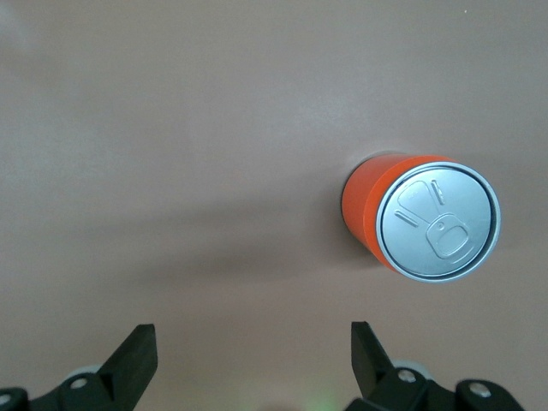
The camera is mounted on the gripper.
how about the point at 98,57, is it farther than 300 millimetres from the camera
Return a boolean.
true

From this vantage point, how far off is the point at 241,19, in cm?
About 58.3 centimetres.

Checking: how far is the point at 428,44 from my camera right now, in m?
The point at 428,44 sits about 0.584 metres away.

